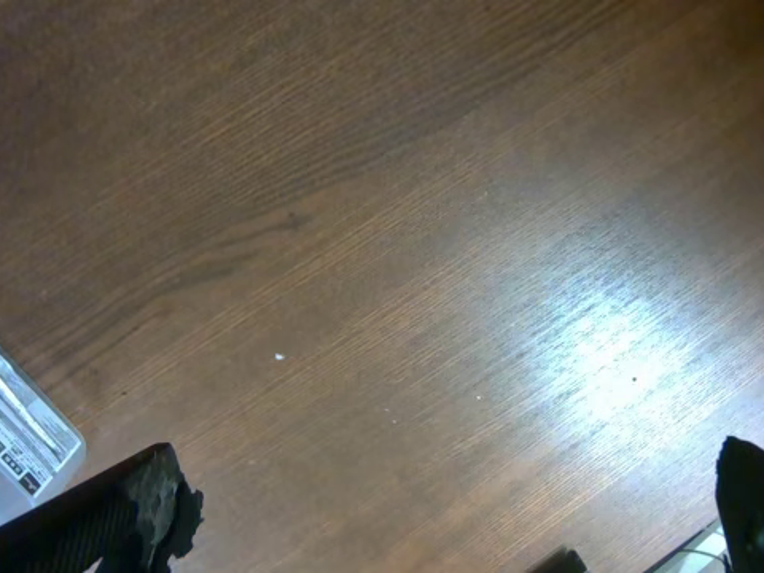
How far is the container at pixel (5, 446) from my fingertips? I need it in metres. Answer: 0.252
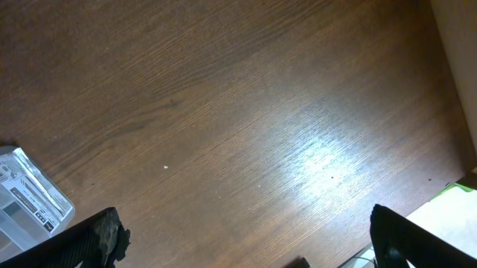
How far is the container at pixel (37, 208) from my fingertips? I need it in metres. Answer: 0.252
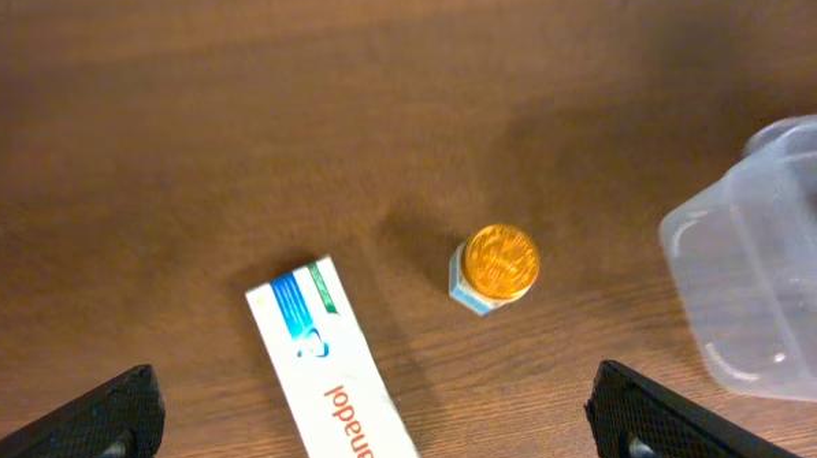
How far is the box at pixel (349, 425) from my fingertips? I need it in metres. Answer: 0.144
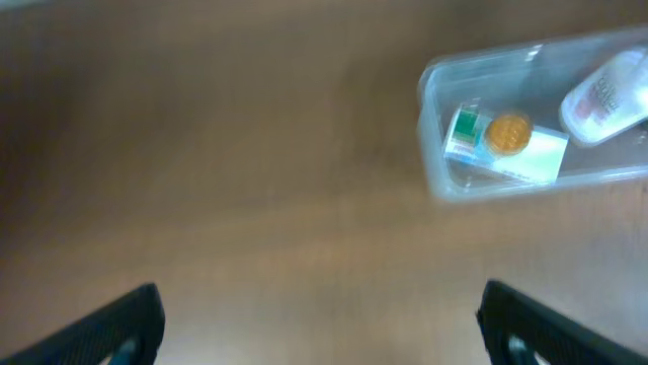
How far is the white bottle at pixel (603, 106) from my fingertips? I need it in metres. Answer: 0.375
